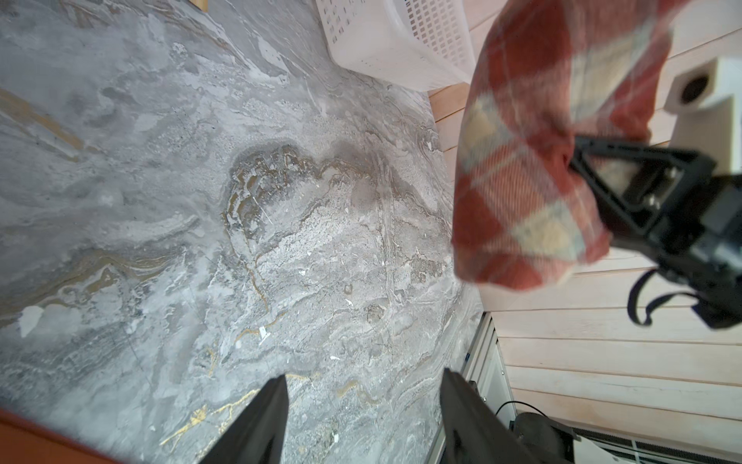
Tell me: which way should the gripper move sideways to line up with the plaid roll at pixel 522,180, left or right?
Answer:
right
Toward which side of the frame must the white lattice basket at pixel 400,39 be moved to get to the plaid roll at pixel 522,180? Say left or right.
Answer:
right
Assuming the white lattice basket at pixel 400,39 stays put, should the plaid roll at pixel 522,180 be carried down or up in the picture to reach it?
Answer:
up
